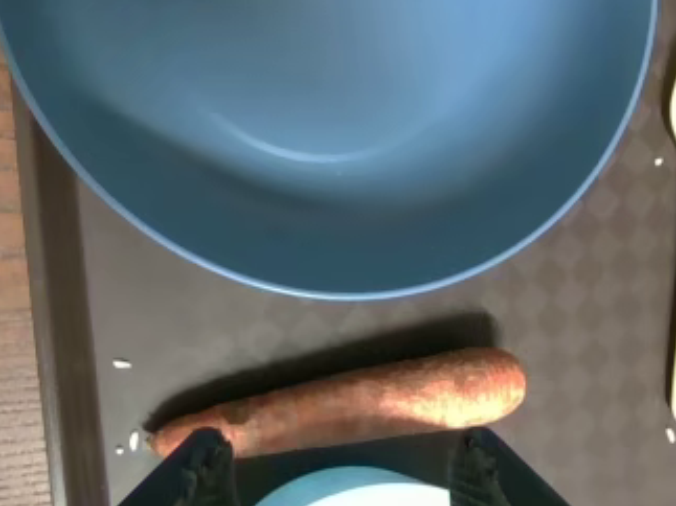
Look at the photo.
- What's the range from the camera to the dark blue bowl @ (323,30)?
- 239 mm
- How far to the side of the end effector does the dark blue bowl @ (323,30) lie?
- left by 4 mm
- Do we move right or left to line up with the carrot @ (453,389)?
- right
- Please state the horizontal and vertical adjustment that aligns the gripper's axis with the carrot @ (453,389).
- right by 40 mm; down by 79 mm
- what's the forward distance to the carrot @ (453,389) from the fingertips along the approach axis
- 110 mm
